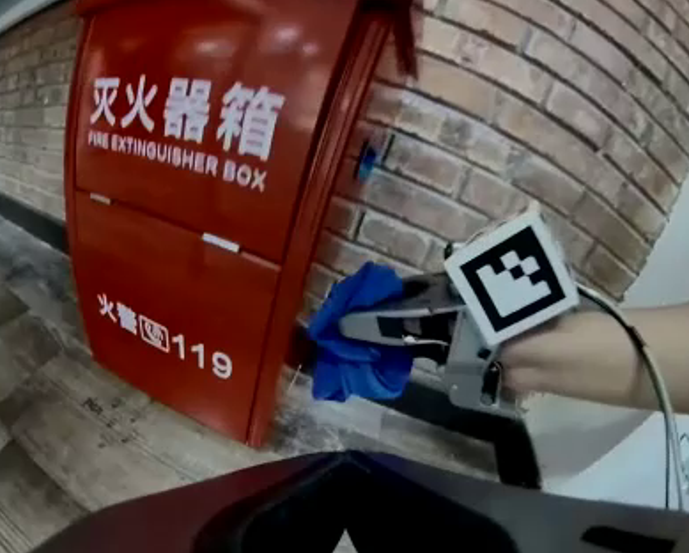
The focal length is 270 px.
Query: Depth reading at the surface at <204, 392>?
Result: about 30.7 cm
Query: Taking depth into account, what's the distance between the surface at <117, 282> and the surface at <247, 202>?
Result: about 21.6 cm
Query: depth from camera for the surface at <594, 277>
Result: about 36.8 cm
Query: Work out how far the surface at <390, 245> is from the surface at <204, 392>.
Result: about 35.0 cm
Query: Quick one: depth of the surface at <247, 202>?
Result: about 20.6 cm
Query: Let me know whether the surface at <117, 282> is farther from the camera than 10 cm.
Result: yes
